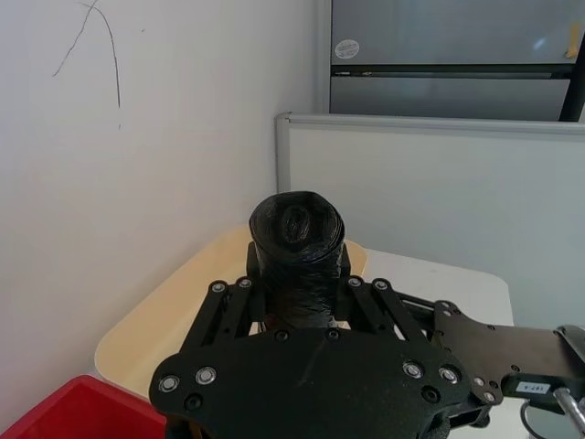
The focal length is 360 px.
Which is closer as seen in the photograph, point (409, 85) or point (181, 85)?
point (181, 85)

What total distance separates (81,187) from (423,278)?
53.9 centimetres

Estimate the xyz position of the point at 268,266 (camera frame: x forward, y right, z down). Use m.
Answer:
(0.150, -0.010, 0.018)

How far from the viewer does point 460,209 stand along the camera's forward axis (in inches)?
29.11

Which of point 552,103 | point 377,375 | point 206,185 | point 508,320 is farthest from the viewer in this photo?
point 552,103

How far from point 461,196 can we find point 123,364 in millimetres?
659

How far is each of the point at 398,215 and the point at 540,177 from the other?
0.889 ft

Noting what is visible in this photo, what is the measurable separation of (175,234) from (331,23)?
27.46 inches

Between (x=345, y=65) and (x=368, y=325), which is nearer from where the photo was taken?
(x=368, y=325)

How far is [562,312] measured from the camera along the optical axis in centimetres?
73.5

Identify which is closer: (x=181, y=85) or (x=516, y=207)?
(x=181, y=85)

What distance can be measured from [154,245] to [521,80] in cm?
86.2

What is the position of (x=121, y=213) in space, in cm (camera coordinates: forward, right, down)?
(47.1, -22.6, -1.3)

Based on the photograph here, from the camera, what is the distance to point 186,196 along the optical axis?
1.924ft

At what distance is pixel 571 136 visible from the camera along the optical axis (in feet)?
2.022

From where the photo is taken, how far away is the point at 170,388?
97 millimetres

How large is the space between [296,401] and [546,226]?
768 millimetres

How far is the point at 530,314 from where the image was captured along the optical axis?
2.502ft

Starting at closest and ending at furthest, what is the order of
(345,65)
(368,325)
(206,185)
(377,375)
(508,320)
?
(377,375), (368,325), (508,320), (206,185), (345,65)

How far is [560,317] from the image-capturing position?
29.13 inches

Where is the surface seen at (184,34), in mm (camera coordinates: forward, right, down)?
(522, -159, -276)

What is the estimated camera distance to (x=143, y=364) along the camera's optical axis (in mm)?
443

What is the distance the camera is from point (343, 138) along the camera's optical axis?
777mm
